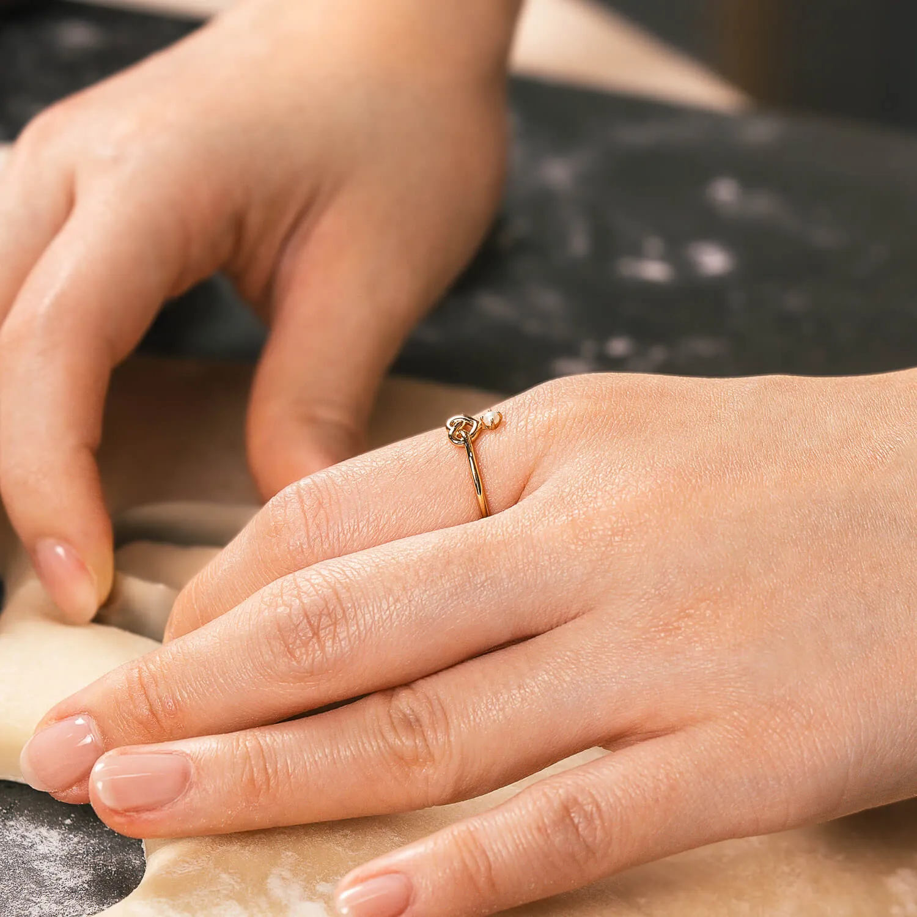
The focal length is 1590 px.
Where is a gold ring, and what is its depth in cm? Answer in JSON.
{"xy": [467, 439], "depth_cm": 25.7}
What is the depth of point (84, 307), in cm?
29.5
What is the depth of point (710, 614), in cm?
23.8
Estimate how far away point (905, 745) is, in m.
0.234
